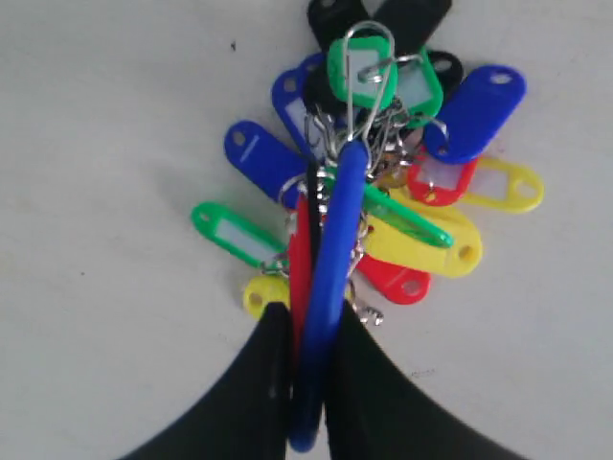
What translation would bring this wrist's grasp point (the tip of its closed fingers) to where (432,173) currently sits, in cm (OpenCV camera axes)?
(4.8, -4.6, 5.7)

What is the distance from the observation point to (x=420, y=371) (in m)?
0.201

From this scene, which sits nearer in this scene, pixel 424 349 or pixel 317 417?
pixel 317 417

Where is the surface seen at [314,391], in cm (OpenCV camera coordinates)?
(0.2, 3.8, 9.8)

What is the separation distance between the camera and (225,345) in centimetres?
21.8

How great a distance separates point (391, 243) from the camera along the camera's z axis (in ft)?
0.581

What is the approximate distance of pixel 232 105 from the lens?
0.209m

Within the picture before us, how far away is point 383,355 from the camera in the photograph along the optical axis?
0.091 meters

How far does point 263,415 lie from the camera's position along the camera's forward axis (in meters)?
0.072

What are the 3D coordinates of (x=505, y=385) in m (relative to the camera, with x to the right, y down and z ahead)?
(0.082, 0.071, 0.194)

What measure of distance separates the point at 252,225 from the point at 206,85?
0.216ft

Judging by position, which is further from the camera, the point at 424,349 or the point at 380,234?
the point at 424,349

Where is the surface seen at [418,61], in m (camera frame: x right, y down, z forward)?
(0.041, -0.054, 0.172)

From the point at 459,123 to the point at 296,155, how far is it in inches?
2.47

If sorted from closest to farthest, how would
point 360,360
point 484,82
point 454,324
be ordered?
point 360,360 < point 484,82 < point 454,324

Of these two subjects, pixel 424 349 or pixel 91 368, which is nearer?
pixel 424 349

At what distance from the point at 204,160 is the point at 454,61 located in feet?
0.368

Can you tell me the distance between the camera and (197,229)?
0.203 meters

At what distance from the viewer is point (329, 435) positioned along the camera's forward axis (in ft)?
0.341

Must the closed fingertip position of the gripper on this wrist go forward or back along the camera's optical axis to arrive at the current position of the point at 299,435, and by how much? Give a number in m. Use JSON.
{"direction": "back", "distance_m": 0.020}

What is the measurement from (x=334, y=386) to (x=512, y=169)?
12.9 cm

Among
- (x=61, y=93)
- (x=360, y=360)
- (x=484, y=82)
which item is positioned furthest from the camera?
(x=61, y=93)

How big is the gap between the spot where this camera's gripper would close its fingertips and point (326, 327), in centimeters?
2.5

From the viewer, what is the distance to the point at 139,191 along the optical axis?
0.221m

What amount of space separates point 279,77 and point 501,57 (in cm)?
8.7

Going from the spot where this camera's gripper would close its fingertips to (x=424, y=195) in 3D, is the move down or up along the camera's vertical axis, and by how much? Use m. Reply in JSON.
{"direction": "up", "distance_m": 0.038}

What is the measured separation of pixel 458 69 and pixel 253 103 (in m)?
0.085
